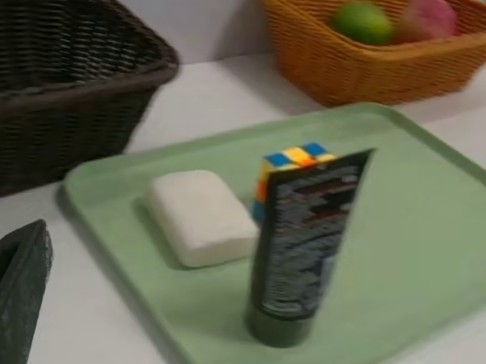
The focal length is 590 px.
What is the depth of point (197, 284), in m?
0.416
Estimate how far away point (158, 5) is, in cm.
61.6
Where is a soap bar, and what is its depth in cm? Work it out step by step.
Position in the image: (197, 210)
Endpoints: (166, 238), (235, 197)
Size in pixels = √((235 - 166)² + (238 - 197)²) = 80 px
Physical size ≈ 6.2 cm
Depth = focal length × physical size / size in pixels = 590 × 6.2 / 80 = 45.7 cm
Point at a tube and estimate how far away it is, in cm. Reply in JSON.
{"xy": [311, 193], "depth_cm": 32.5}
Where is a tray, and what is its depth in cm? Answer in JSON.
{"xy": [410, 283], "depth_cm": 44.8}
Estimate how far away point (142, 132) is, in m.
0.562
